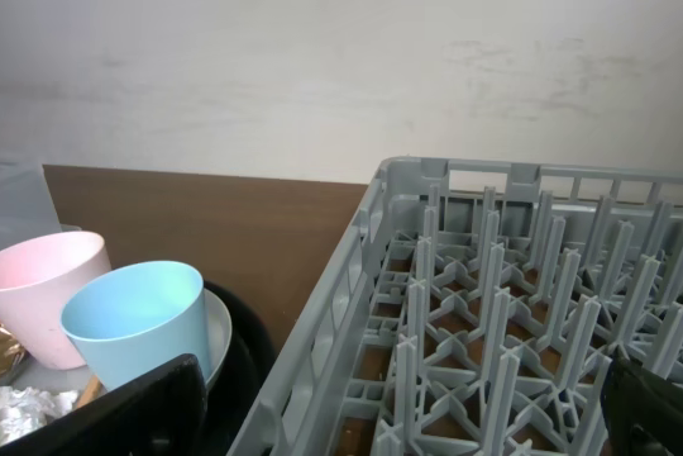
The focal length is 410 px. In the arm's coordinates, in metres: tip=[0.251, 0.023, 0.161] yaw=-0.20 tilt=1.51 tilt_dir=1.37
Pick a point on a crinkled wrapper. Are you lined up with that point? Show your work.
Crinkled wrapper: at (30, 407)
Spot straight below the gripper: below the picture
Error right in the picture: about -0.226 m
Error up in the picture: about 0.099 m
Picture right, in the arm's axes = (cos(yaw), sin(yaw)) = (cos(-0.20), sin(-0.20)) = (0.980, -0.199)
Picture up, in the arm's axes = (-sin(yaw), cos(yaw)) = (0.199, 0.980)
Move = error right * picture right + error up * picture up = -0.226 * (0.980, -0.199) + 0.099 * (0.199, 0.980) = (-0.202, 0.142) m
New position = tip + move = (0.251, 0.023) + (-0.202, 0.142) = (0.049, 0.165) m
Length of the move = sqrt((-0.202)^2 + 0.142^2) = 0.247 m
Lined up (within 0.02 m)? 0.247 >= 0.02, so no
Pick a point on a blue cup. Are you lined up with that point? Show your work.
Blue cup: at (135, 316)
Spot straight below the gripper: below the picture
Error right in the picture: about -0.181 m
Error up in the picture: about 0.149 m
Picture right, in the arm's axes = (cos(yaw), sin(yaw)) = (cos(-0.20), sin(-0.20)) = (0.980, -0.199)
Picture up, in the arm's axes = (-sin(yaw), cos(yaw)) = (0.199, 0.980)
Move = error right * picture right + error up * picture up = -0.181 * (0.980, -0.199) + 0.149 * (0.199, 0.980) = (-0.148, 0.182) m
New position = tip + move = (0.251, 0.023) + (-0.148, 0.182) = (0.103, 0.205) m
Length of the move = sqrt((-0.148)^2 + 0.182^2) = 0.235 m
Lined up (within 0.02 m)? 0.235 >= 0.02, so no
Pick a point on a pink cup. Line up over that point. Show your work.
Pink cup: at (25, 309)
Spot straight below the gripper: below the picture
Error right in the picture: about -0.244 m
Error up in the picture: about 0.139 m
Picture right, in the arm's axes = (cos(yaw), sin(yaw)) = (cos(-0.20), sin(-0.20)) = (0.980, -0.199)
Picture up, in the arm's axes = (-sin(yaw), cos(yaw)) = (0.199, 0.980)
Move = error right * picture right + error up * picture up = -0.244 * (0.980, -0.199) + 0.139 * (0.199, 0.980) = (-0.211, 0.185) m
New position = tip + move = (0.251, 0.023) + (-0.211, 0.185) = (0.040, 0.208) m
Length of the move = sqrt((-0.211)^2 + 0.185^2) = 0.281 m
Lined up before moving (within 0.02 m)? 0.281 >= 0.02, so no
